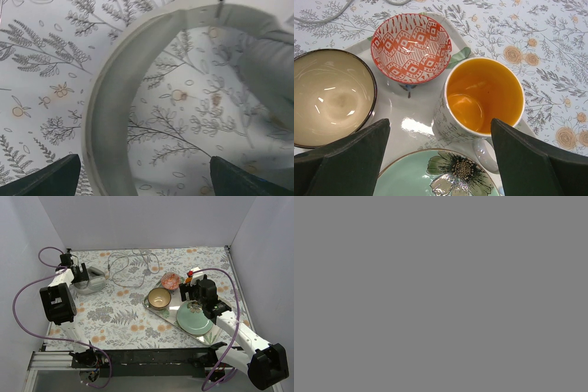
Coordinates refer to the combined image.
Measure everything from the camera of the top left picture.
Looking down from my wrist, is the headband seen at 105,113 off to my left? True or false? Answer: true
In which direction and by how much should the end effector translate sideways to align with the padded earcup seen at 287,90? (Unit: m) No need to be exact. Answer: right 0.07m
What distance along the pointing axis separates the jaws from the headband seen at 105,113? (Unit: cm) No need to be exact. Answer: approx. 3cm
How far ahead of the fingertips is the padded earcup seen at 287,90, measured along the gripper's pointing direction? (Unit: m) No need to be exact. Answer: approx. 0.01m
